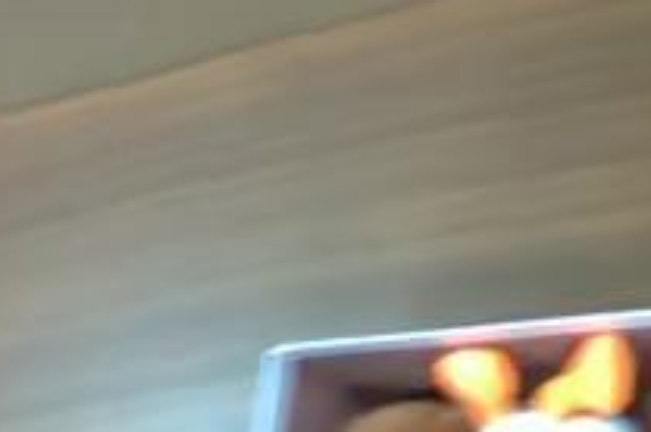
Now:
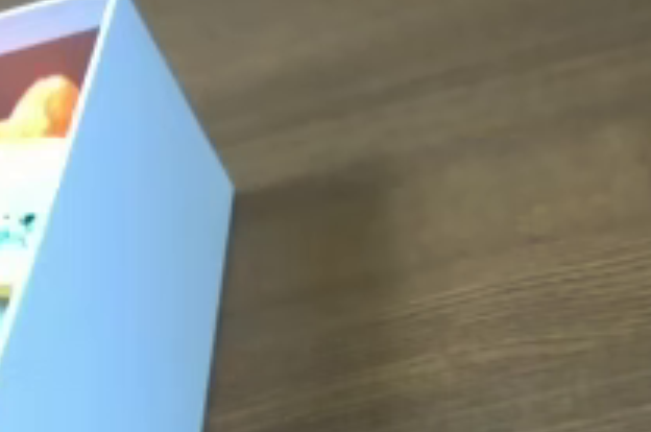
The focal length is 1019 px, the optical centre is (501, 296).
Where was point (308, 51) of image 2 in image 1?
out of view
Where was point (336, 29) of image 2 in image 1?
out of view
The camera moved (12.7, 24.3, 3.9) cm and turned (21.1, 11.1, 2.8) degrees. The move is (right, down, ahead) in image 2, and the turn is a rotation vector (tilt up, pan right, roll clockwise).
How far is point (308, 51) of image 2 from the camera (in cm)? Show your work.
In image 1: out of view, so can't triangulate
Depth ≈ 45.2 cm
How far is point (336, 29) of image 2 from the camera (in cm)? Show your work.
In image 1: out of view, so can't triangulate
Depth ≈ 45.9 cm
